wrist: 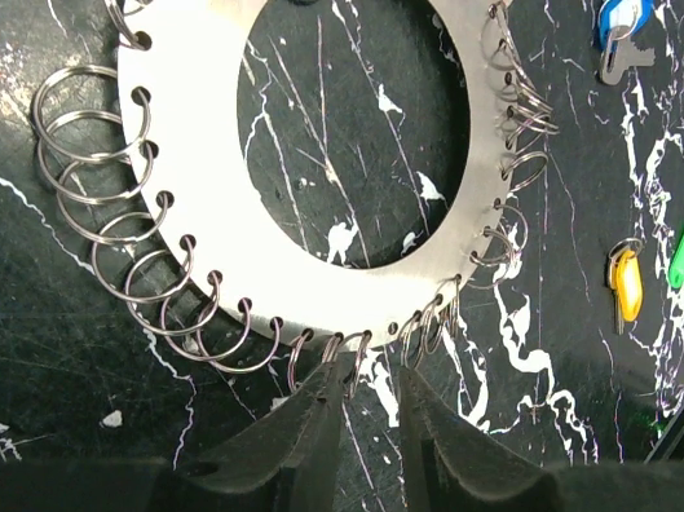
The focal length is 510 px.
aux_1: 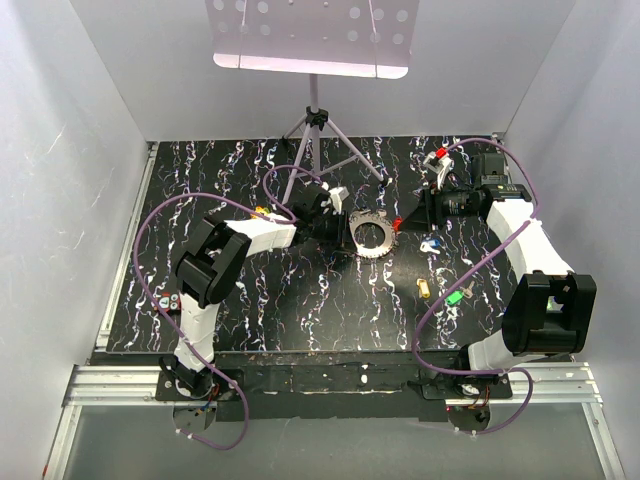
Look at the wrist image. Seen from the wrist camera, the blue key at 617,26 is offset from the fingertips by 111 millimeters right.
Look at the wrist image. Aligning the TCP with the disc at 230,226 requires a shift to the left.
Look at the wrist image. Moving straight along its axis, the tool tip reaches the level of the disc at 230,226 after 26 millimeters.
